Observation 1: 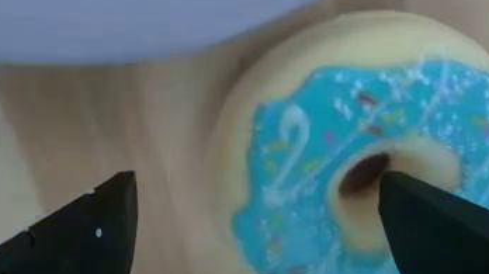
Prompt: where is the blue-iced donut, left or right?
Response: right

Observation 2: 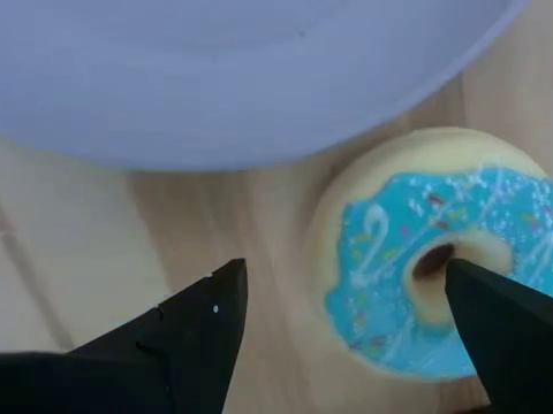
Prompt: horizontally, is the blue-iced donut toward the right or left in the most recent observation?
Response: right

